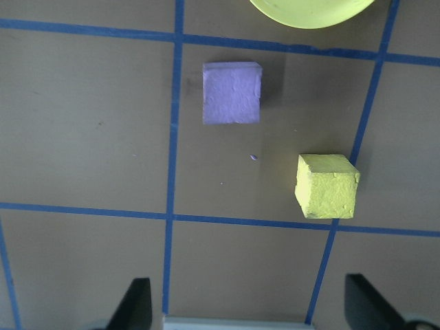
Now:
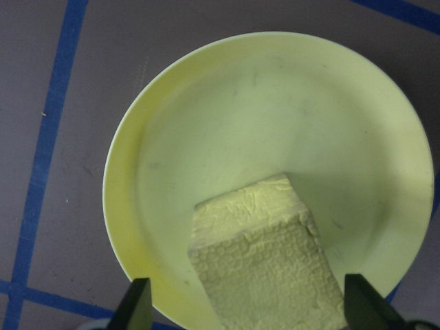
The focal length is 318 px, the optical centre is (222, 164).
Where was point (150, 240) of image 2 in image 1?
out of view
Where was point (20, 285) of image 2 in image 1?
[182, 33]
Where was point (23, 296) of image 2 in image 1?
[184, 40]
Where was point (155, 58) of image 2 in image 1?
out of view
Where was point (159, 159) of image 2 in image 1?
out of view
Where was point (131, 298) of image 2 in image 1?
on the gripper
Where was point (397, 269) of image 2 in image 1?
out of view
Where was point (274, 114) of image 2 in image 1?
out of view
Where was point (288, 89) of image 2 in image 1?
out of view
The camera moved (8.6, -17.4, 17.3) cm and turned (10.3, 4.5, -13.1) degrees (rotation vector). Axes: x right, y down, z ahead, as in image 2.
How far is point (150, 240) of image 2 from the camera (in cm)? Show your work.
Match in image 1: out of view, so can't triangulate
Depth by eye ≈ 19.7 cm
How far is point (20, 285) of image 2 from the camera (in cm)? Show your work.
Match in image 1: (182, 33)
Lens distortion: small
With the camera's turn undone = (182, 33) rotated by (-10.3, -4.5, 13.1) degrees = (183, 87)
Shift in y = 87 − 285 = -198 px
Pixels from centre = 87 − 164 = -77 px
Depth = (focal length × move down − pixels from centre × move ahead) ÷ shift = (318 × (-17.4) − (-77) × 17.3) ÷ (-198) = (-5533.2 − (-1332.1)) ÷ (-198) = -4201.1 ÷ (-198) = 21.2 cm
